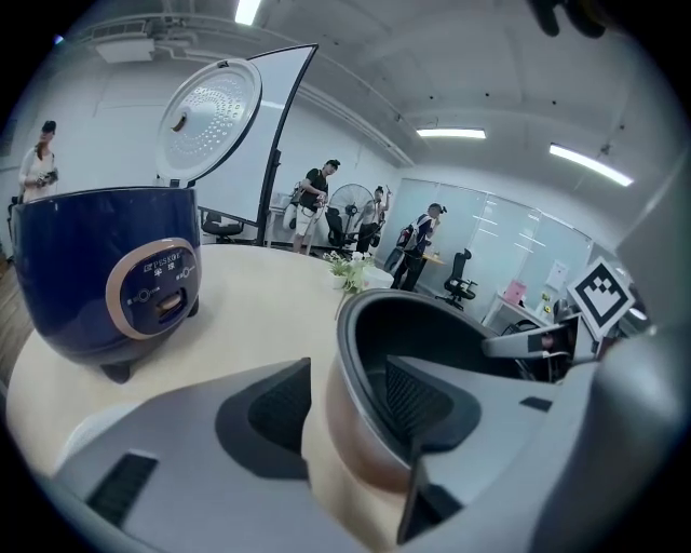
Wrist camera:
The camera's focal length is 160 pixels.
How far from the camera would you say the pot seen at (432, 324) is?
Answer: Maybe 0.21 m.
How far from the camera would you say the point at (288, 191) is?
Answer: Maybe 2.64 m.
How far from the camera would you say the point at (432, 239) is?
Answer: Maybe 3.30 m.
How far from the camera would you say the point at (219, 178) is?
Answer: Maybe 0.59 m.
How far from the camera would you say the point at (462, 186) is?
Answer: Maybe 2.70 m.
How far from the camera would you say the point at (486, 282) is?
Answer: Maybe 2.53 m.
